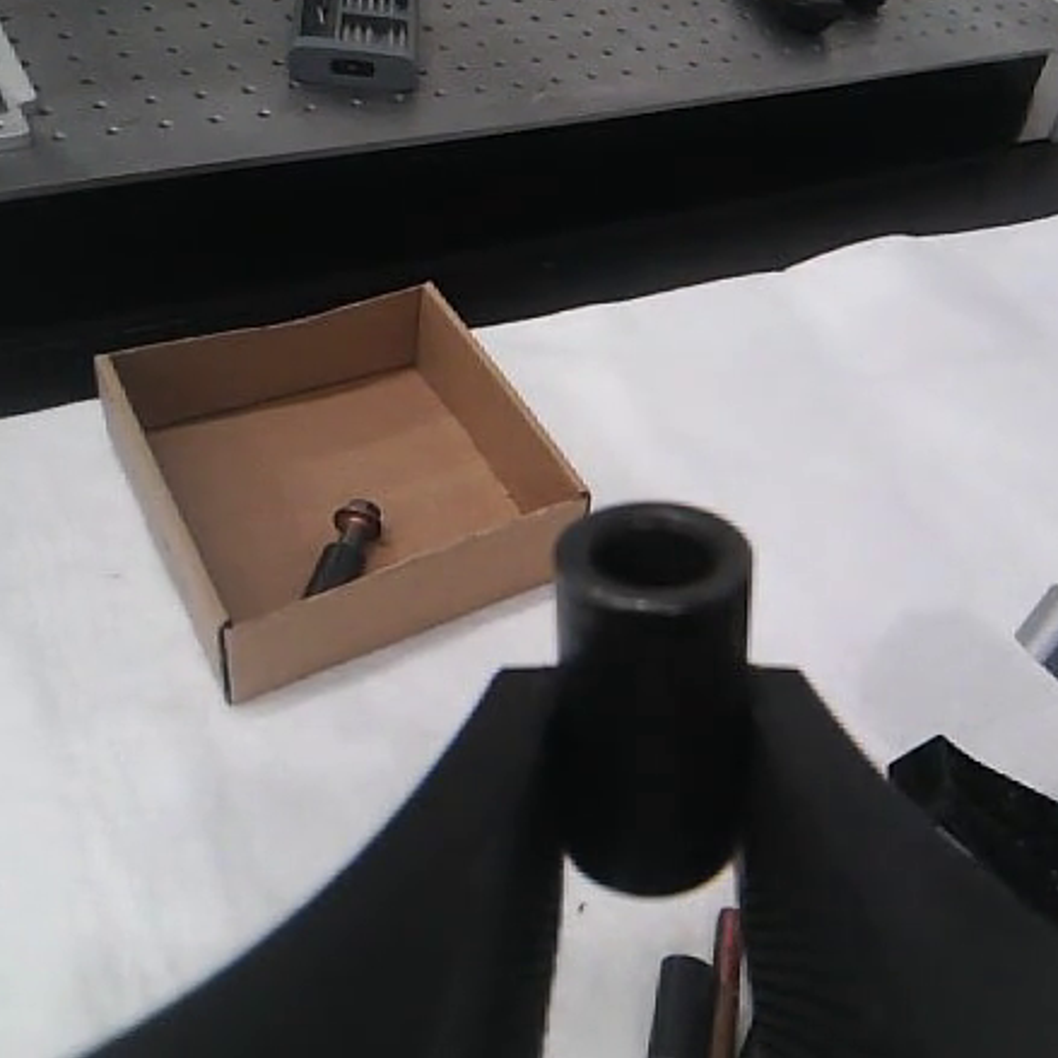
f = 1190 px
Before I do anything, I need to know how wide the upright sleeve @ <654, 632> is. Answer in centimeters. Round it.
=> 2 cm.
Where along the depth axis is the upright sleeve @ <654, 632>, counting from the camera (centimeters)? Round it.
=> 10 cm.
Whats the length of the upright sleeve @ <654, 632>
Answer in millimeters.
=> 37 mm.
